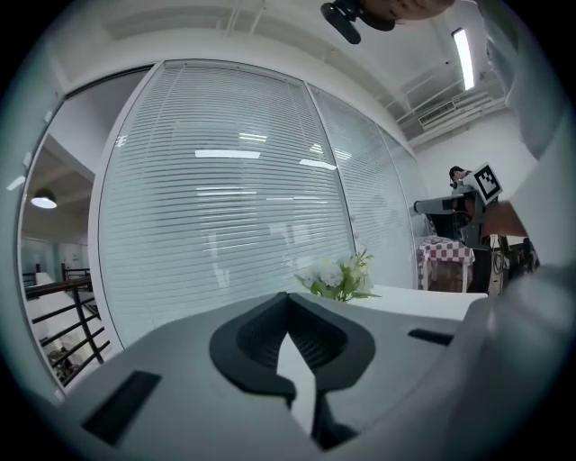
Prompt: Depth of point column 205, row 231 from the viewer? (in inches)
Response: about 16.1 in

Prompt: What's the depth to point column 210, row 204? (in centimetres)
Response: about 42.6 cm

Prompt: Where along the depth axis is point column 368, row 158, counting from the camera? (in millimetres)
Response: about 971 mm

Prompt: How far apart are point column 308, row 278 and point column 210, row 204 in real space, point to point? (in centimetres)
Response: about 38.9 cm

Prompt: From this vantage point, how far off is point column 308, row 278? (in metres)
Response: about 0.292 m

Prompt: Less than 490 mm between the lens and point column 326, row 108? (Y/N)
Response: N

